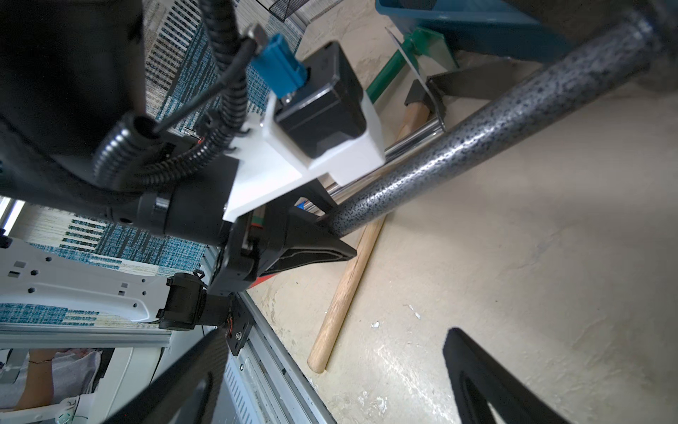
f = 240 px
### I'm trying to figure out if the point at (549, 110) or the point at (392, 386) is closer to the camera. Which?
The point at (549, 110)

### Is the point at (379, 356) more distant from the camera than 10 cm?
Yep

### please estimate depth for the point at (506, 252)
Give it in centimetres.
20.7 cm

